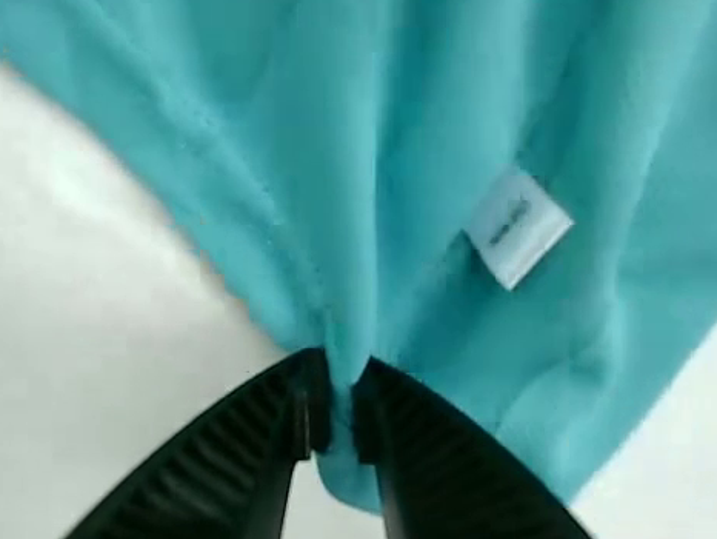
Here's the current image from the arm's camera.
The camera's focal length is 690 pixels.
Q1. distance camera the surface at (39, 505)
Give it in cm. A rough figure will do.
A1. about 17 centimeters

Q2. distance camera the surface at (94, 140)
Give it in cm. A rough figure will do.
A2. about 13 centimeters

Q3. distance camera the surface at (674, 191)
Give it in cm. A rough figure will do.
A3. about 13 centimeters

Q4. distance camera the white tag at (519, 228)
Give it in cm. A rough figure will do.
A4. about 13 centimeters

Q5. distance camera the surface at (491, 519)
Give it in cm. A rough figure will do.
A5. about 9 centimeters

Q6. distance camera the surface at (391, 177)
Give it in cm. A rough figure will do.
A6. about 13 centimeters

